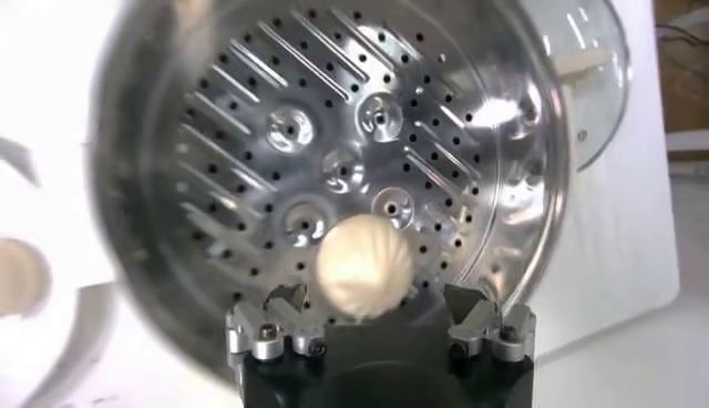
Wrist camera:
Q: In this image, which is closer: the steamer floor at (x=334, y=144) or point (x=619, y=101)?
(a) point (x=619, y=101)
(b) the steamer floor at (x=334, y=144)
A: b
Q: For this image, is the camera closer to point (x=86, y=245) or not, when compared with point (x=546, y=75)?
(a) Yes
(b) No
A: b
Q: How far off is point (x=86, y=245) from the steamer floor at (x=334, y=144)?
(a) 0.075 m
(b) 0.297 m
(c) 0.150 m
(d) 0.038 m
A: b
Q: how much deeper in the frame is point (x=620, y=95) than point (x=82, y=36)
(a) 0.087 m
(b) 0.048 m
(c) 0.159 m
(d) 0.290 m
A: c
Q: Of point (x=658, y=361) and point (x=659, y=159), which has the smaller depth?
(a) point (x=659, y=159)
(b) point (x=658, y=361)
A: b
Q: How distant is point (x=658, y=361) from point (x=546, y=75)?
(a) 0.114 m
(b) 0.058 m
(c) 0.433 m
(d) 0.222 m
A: c
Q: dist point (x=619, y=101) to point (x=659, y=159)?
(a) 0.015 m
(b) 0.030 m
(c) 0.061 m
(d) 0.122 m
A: d
